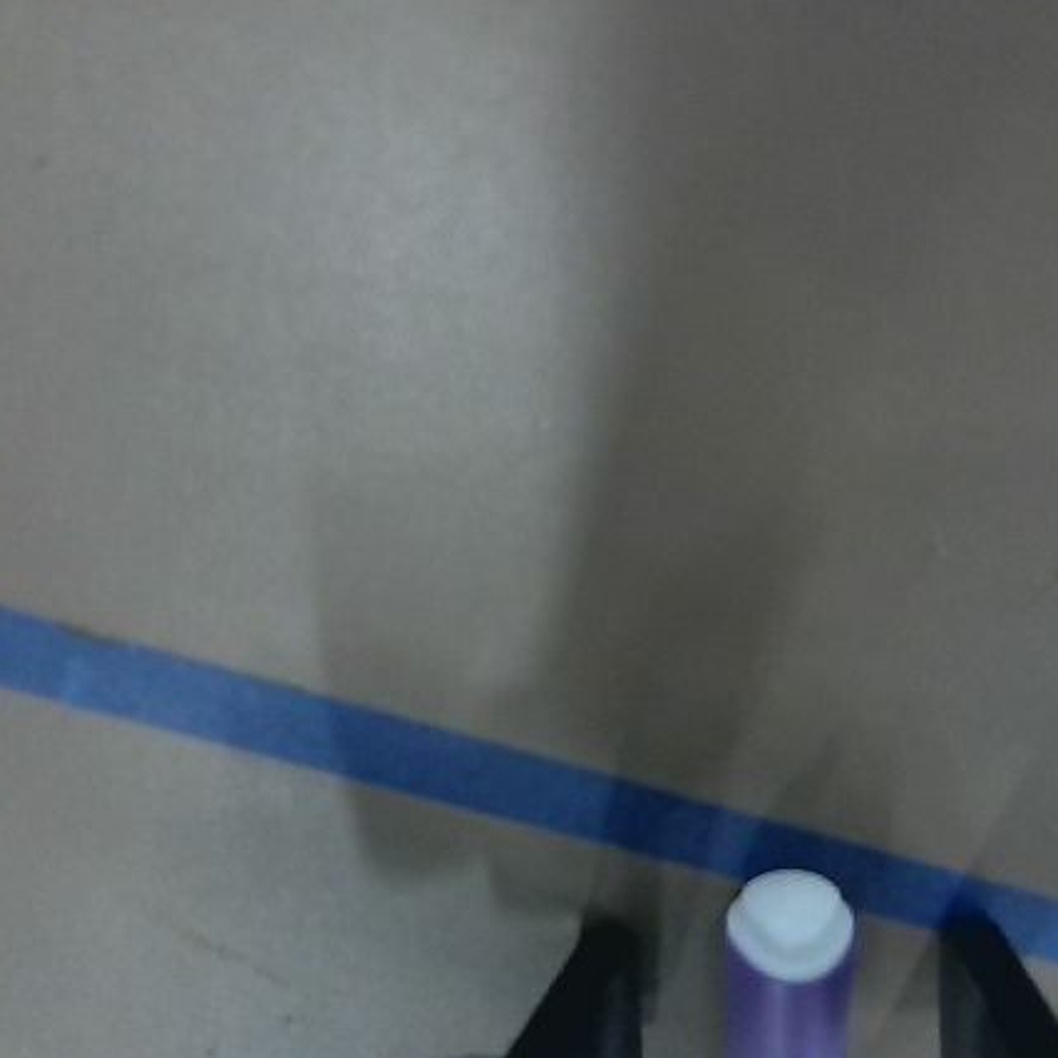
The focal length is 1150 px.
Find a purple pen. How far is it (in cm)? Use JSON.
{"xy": [791, 920], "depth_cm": 13.9}
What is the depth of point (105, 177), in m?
0.105
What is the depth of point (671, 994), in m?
0.152
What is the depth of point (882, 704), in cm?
13.5
